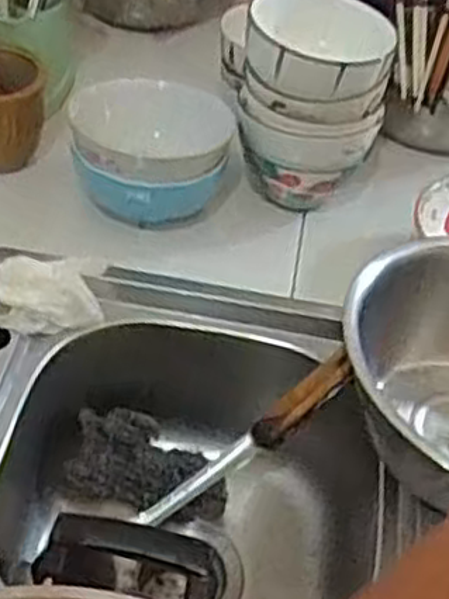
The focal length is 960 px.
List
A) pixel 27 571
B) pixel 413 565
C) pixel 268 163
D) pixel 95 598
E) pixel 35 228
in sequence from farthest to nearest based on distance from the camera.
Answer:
pixel 35 228
pixel 268 163
pixel 27 571
pixel 95 598
pixel 413 565

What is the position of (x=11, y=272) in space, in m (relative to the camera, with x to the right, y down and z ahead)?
(-0.174, -0.022, 0.780)

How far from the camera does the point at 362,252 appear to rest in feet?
2.961

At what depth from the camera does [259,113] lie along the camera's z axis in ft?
2.720

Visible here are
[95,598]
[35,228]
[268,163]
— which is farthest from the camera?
[35,228]

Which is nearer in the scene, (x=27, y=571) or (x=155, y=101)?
(x=27, y=571)

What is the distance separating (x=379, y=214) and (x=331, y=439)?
0.216 metres

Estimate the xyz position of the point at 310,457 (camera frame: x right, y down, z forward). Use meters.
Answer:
(0.077, 0.143, 0.870)

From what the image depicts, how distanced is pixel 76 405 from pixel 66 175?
0.265m

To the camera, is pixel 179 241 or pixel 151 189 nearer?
pixel 151 189

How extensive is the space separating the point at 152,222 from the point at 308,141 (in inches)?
6.07

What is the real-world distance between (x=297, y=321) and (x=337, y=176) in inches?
5.43

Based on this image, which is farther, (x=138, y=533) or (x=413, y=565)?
(x=138, y=533)

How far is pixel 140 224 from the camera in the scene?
86.8 centimetres

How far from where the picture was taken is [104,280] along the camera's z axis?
807 millimetres

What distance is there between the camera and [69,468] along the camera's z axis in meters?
0.828

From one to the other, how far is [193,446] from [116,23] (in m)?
0.515

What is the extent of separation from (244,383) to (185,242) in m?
0.152

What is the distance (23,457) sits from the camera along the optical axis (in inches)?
31.86

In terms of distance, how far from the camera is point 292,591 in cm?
80.3

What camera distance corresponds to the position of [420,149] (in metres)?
0.987

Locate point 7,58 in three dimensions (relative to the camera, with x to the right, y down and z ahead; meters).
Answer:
(-0.202, -0.224, 0.893)

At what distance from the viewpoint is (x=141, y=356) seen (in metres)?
0.818
